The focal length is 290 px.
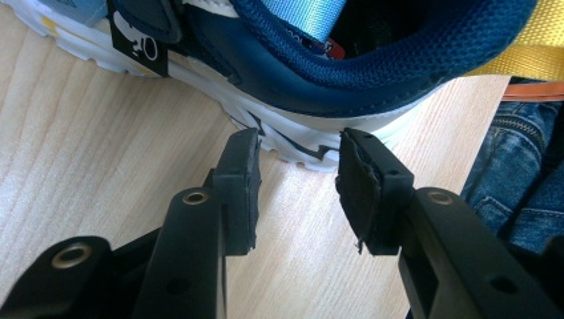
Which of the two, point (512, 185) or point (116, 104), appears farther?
point (512, 185)

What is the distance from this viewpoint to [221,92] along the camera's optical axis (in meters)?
0.13

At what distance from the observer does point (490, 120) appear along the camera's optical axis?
179 mm

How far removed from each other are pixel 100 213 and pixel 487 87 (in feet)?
0.74

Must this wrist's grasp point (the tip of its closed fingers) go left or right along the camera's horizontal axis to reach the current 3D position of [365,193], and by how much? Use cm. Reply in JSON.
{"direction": "right", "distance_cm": 2.0}

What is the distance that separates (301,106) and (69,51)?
0.11m

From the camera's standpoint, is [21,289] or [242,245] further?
[242,245]

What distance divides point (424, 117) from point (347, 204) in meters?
0.10

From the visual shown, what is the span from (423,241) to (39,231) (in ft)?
0.49

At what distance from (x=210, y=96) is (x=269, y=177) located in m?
0.05

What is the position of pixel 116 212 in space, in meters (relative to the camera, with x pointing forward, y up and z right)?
(0.131, -0.024, -0.075)

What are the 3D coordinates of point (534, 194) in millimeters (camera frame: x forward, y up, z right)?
(221, -27, 194)

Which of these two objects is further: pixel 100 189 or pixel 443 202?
pixel 100 189

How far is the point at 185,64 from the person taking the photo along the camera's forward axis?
0.410 feet

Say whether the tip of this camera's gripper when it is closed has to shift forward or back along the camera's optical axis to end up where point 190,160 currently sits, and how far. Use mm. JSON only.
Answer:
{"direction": "forward", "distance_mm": 31}

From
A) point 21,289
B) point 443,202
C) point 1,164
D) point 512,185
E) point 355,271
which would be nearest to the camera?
point 21,289

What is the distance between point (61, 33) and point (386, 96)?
134 millimetres

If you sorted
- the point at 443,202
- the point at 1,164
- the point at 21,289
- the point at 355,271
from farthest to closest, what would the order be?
the point at 355,271 > the point at 1,164 > the point at 443,202 > the point at 21,289

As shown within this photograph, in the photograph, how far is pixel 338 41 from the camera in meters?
0.12

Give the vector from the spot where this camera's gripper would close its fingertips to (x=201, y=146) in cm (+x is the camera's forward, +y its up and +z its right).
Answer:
(3.2, 0.2, -4.4)

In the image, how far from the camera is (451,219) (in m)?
0.07

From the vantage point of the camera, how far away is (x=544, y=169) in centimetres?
23.3

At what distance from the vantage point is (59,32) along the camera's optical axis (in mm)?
121

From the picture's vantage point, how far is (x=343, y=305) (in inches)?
6.16

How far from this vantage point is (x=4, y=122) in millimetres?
121

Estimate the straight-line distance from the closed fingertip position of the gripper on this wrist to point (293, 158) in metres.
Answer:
0.04

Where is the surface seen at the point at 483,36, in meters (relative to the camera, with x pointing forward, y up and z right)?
(0.057, 0.024, 0.040)
